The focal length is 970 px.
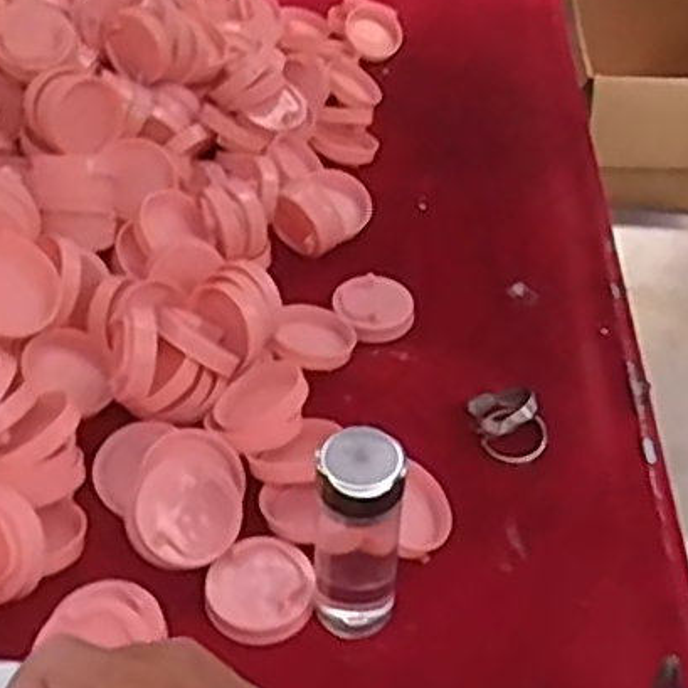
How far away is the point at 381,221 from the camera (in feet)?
4.457

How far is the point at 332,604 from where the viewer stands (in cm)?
85.5

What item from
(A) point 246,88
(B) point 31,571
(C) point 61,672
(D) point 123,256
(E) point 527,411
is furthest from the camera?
(A) point 246,88

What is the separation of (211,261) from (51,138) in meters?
0.249

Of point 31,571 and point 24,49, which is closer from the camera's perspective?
point 31,571

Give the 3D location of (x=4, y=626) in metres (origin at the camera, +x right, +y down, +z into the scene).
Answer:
(-0.287, 0.239, 0.835)

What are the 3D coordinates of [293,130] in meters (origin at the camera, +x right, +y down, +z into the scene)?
(-0.070, -0.301, 1.370)

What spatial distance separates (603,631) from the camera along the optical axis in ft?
2.888

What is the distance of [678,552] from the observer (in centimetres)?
92.7

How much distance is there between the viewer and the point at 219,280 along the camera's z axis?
1049 mm

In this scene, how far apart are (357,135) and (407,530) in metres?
0.759

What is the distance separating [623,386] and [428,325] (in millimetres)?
240

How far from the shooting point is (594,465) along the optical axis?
999 millimetres

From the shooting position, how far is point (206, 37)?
139.1 centimetres

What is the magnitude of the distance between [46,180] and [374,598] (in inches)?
24.27

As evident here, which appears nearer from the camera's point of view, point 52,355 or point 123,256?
point 52,355

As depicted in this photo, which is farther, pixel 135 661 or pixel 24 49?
pixel 24 49

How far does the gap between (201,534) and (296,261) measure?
48.8 cm

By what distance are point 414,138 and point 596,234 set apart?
33.5 cm

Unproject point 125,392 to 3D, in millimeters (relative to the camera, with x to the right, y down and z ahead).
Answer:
(-217, 48, 973)

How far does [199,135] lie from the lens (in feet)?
4.365

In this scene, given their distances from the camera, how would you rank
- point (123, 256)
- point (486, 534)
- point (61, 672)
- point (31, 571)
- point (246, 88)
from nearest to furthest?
point (61, 672) → point (31, 571) → point (486, 534) → point (123, 256) → point (246, 88)

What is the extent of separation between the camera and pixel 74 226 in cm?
112.3
